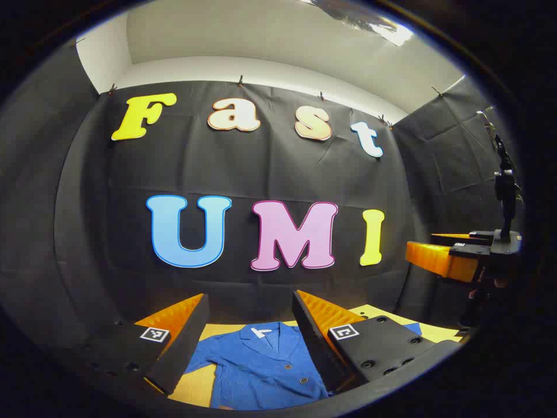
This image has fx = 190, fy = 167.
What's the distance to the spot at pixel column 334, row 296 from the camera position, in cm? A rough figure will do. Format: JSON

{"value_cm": 70}

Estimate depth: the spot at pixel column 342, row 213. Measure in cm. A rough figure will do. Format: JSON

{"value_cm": 73}

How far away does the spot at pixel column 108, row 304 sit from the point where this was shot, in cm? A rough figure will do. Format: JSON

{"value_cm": 42}

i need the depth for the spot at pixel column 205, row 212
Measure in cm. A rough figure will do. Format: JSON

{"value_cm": 60}

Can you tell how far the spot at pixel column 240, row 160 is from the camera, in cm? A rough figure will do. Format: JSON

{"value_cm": 65}

